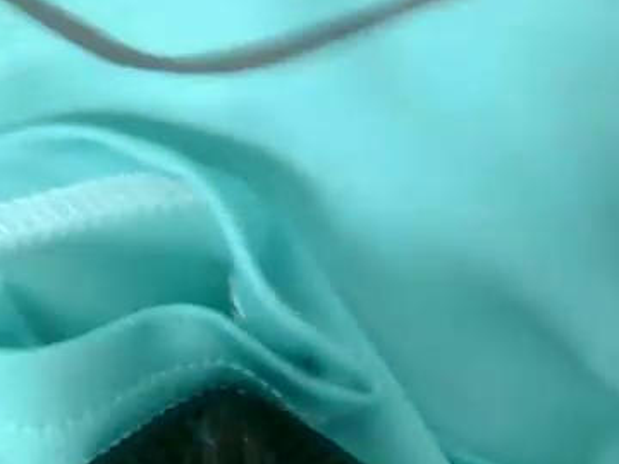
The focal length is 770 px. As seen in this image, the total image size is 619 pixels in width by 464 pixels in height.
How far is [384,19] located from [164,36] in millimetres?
30

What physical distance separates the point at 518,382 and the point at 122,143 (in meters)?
0.069

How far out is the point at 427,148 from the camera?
0.367 feet

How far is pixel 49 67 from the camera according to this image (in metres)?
0.109

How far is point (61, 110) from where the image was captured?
110 millimetres

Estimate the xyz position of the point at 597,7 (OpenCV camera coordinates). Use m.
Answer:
(0.039, -0.030, 0.109)

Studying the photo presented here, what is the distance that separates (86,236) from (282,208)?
0.029m

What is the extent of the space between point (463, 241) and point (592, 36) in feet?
0.107

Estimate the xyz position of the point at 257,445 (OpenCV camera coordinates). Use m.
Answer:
(-0.008, 0.031, 0.112)

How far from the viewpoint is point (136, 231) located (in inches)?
4.41

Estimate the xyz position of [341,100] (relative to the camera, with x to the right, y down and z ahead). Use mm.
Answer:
(4, -18, 111)

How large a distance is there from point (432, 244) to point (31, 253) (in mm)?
59

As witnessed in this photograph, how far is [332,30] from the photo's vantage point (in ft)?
0.358

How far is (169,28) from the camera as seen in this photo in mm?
109

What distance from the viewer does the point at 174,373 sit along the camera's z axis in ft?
0.379

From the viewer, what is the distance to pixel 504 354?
0.118 m

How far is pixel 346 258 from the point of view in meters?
0.115

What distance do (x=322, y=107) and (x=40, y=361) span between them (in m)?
0.055
